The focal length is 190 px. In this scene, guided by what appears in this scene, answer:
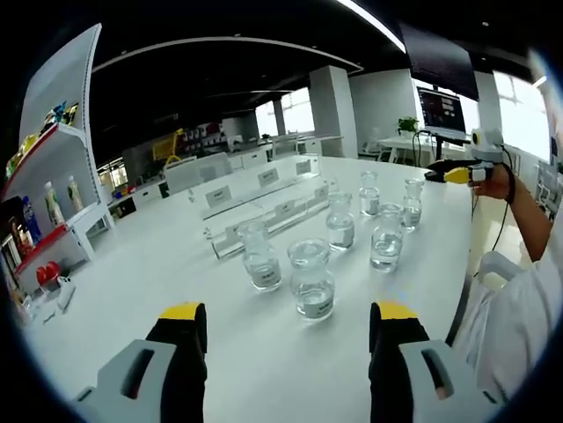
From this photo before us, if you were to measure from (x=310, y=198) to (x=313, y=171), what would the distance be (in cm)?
9.6

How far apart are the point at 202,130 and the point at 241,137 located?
1.27m

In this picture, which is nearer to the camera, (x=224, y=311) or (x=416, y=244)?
(x=224, y=311)

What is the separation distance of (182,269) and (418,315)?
38.5 cm

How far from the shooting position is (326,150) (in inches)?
153.09

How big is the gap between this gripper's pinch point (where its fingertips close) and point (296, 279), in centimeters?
5.0

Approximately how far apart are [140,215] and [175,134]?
6.086 feet

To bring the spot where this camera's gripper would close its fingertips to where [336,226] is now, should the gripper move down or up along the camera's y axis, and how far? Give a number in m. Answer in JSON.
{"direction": "up", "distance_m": 0.034}

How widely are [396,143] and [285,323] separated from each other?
7.378ft

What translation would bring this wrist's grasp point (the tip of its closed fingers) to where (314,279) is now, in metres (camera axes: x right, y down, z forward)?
(0.027, 0.010, 0.041)

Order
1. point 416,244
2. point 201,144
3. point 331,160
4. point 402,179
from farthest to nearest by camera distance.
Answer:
point 201,144 > point 331,160 > point 402,179 > point 416,244

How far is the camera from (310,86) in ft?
12.52

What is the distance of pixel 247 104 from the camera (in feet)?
17.12

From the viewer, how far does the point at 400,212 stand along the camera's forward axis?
0.20 m

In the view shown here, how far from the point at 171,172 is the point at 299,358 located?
116.0 cm

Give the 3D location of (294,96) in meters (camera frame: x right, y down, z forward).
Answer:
(0.192, -3.617, 4.866)

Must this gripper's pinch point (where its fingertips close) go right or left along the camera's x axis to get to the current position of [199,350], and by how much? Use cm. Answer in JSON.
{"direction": "left", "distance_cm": 4.0}

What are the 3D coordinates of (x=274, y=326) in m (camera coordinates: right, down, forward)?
(-0.016, 0.128, 0.186)

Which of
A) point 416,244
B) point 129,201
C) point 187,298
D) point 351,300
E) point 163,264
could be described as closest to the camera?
point 351,300

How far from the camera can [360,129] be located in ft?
14.87

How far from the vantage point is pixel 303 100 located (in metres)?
4.68

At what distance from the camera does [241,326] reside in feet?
0.62

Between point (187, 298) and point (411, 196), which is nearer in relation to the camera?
point (187, 298)

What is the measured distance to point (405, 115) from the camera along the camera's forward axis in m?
3.34

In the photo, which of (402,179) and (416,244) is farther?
(402,179)

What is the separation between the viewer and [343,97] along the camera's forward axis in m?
3.56

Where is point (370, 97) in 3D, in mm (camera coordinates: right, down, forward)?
(2195, -3114, 3858)
